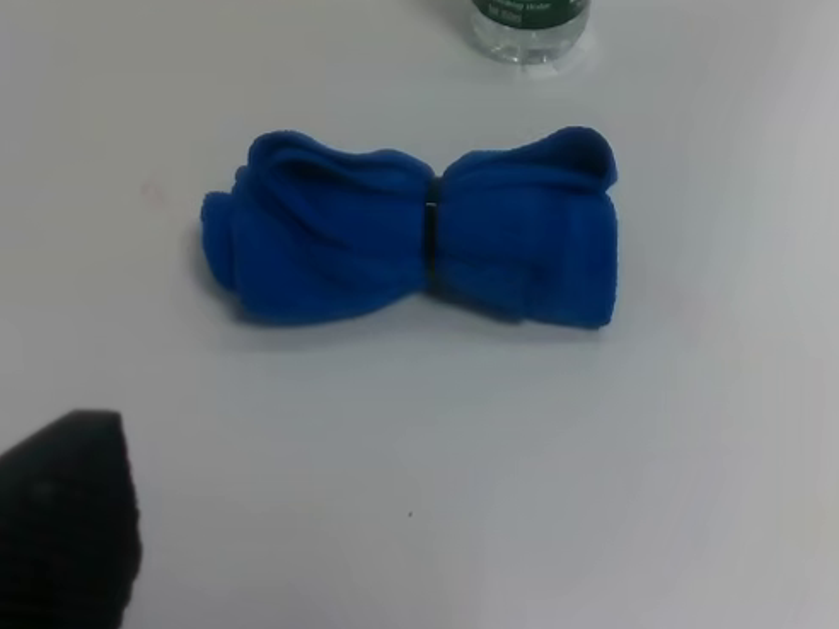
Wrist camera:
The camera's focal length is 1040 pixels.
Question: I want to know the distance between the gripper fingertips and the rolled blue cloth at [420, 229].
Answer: Looks like 28.3cm.

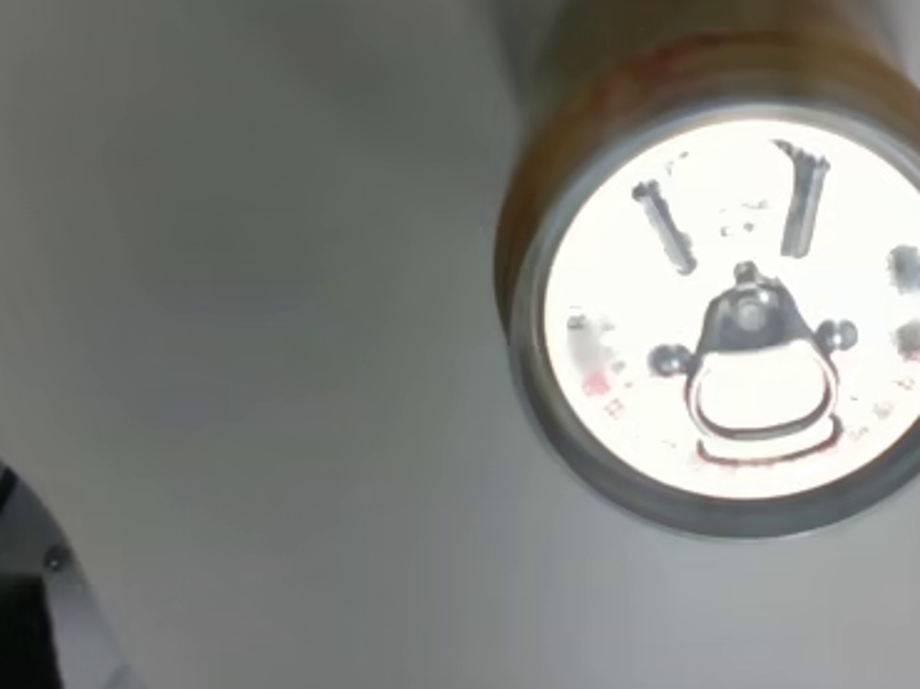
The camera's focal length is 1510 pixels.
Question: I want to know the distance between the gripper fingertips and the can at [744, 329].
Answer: Looks like 6.9cm.

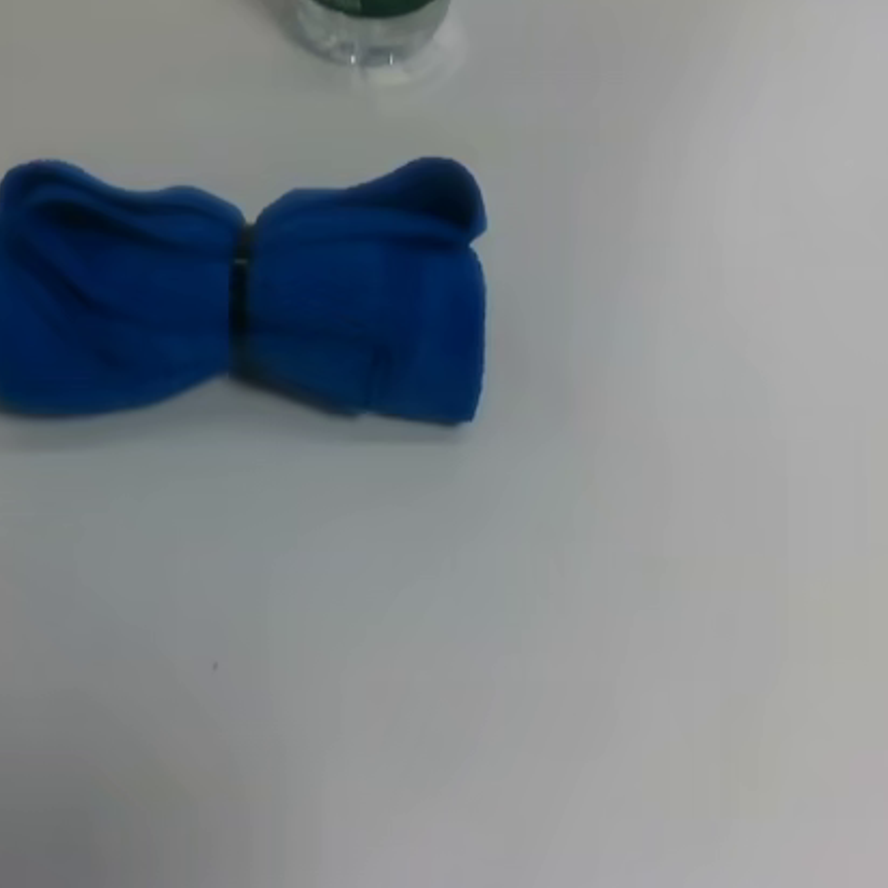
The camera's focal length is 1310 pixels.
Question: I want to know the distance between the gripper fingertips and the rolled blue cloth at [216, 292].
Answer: Looks like 26.9cm.

